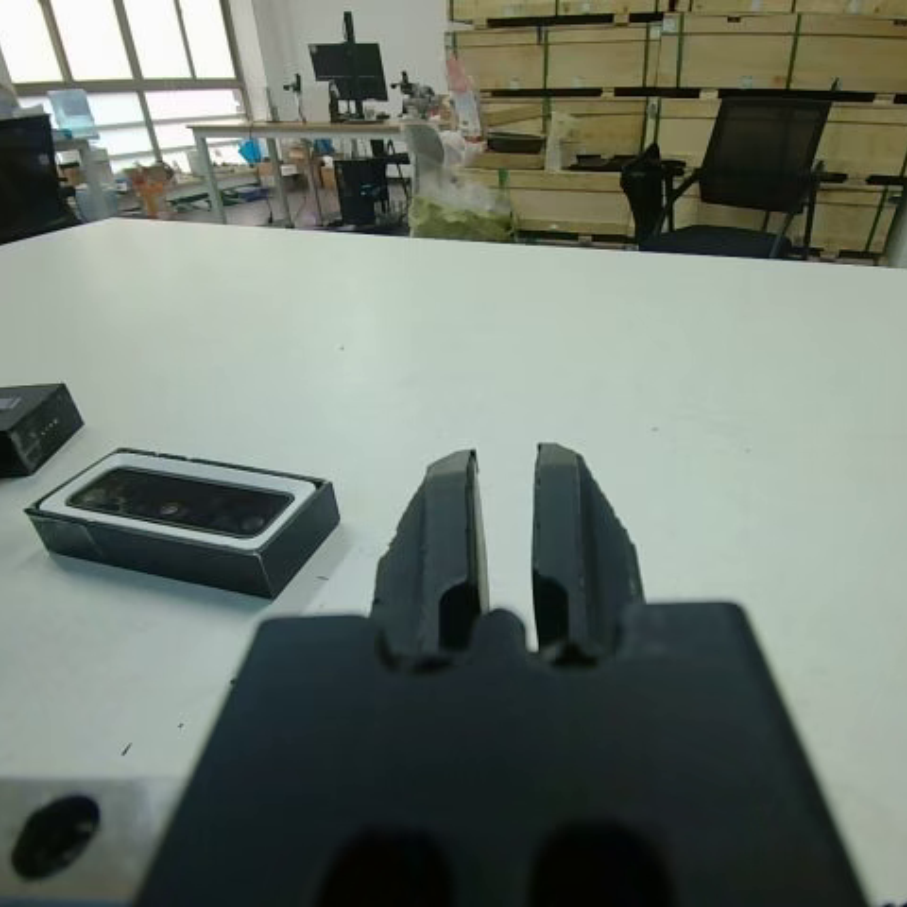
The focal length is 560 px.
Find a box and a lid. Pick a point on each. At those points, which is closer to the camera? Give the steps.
Box: pixel (193, 541), depth ≈ 19.7 cm
Lid: pixel (2, 426), depth ≈ 26.2 cm
Depths: 19.7 < 26.2
Closer: box
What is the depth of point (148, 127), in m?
3.767
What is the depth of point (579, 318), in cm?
45.3
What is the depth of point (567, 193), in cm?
234.3
